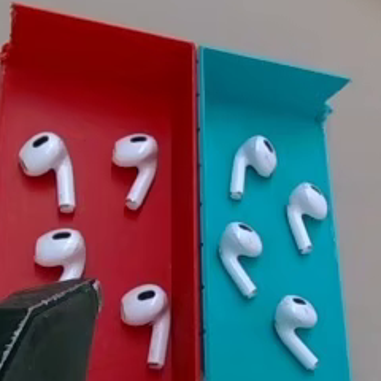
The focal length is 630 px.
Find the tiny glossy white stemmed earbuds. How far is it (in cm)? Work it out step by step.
Pixel: (143, 167)
Edges: (135, 134), (135, 210)
Size in the image = 210 − 134 = 76 px
True size ≈ 3.2 cm
Depth = focal length × true size / size in the image = 630 × 3.2 / 76 = 26.5 cm
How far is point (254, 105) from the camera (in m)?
0.29
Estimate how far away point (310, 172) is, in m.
0.29
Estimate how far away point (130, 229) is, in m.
0.25
